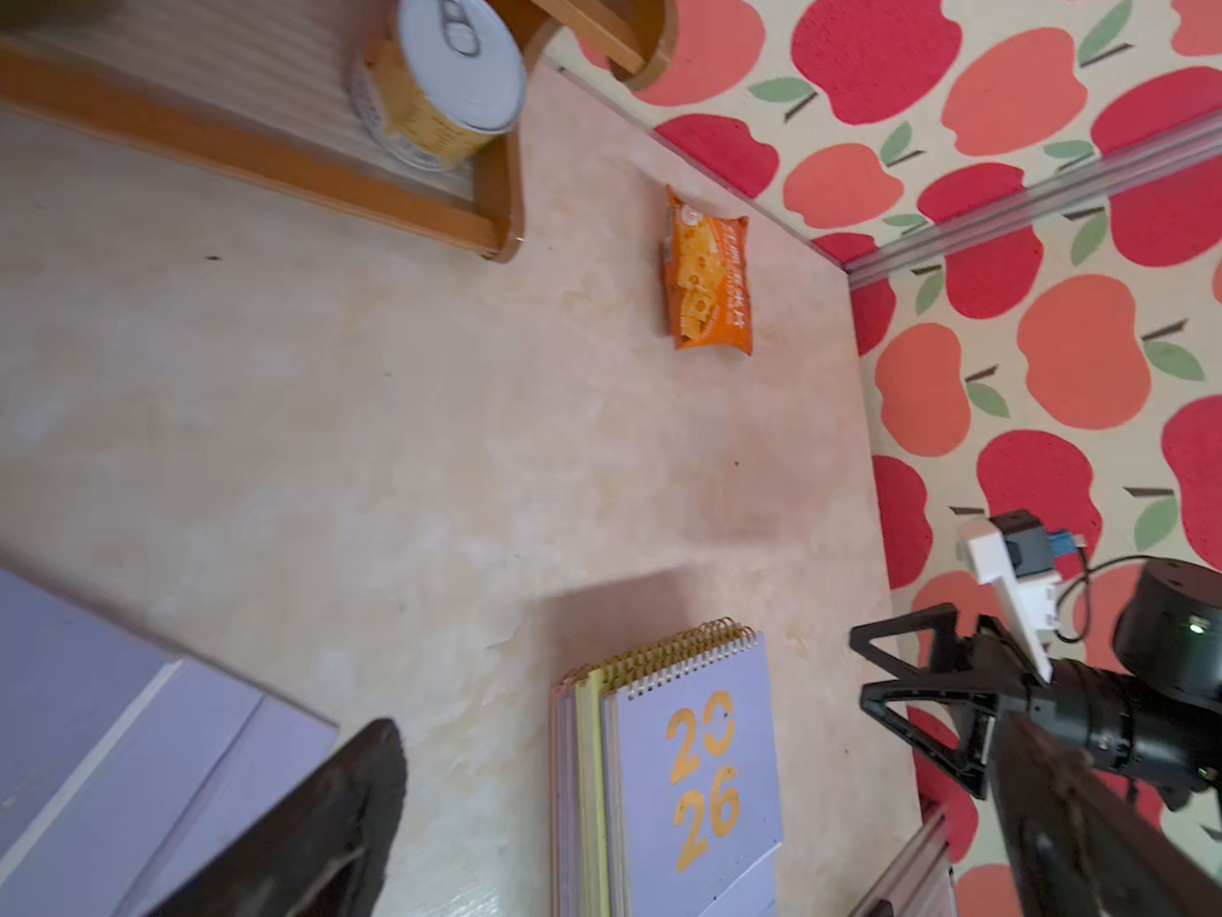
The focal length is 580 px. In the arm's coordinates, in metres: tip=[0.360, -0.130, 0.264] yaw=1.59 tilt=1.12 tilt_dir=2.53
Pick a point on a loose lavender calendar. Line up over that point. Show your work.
Loose lavender calendar: at (32, 713)
Going straight down, the gripper lands at: (238, 678)
Error right in the picture ~ -0.058 m
Error up in the picture ~ -0.008 m
Picture right, in the arm's axes = (cos(yaw), sin(yaw)) = (cos(1.59), sin(1.59)) = (-0.019, 1.000)
Picture up, in the arm's axes = (-sin(yaw), cos(yaw)) = (-1.000, -0.019)
Move = error right * picture right + error up * picture up = -0.058 * (-0.019, 1.000) + (-0.008) * (-1.000, -0.019) = (0.009, -0.058) m
Goal = tip + move = (0.360, -0.130) + (0.009, -0.058) = (0.369, -0.188) m
Distance to move = sqrt(0.009**2 + (-0.058)**2) = 0.059 m
Lined up before moving (within 0.02 m)? 0.059 >= 0.02, so no
